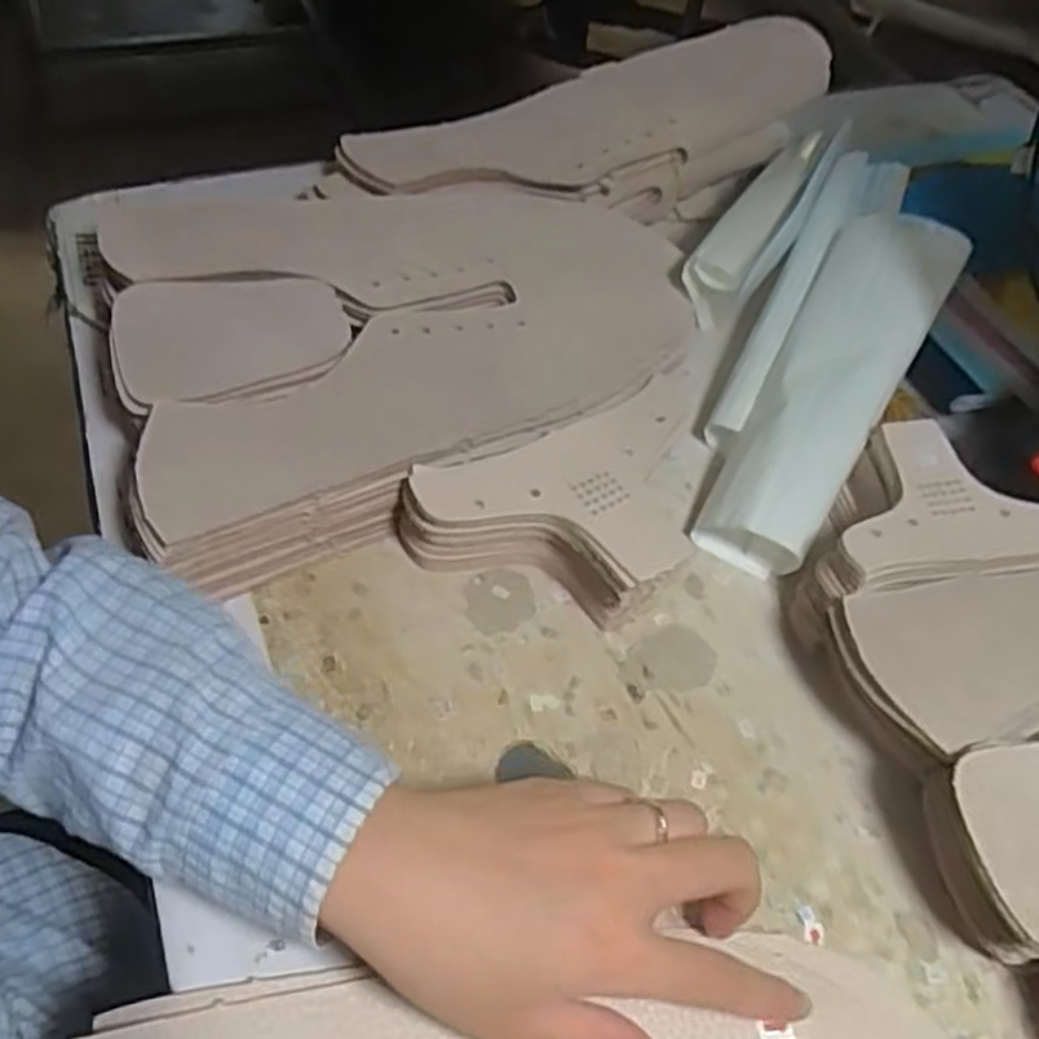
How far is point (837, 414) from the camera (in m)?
0.414
